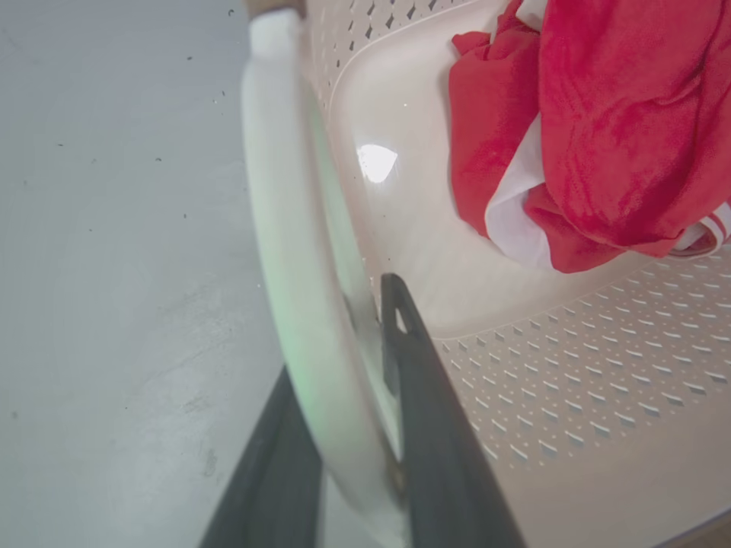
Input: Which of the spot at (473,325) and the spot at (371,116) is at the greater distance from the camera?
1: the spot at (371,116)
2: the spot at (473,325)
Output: 2
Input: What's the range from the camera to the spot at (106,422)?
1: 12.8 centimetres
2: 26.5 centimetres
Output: 2
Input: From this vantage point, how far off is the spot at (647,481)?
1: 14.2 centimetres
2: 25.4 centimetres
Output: 1
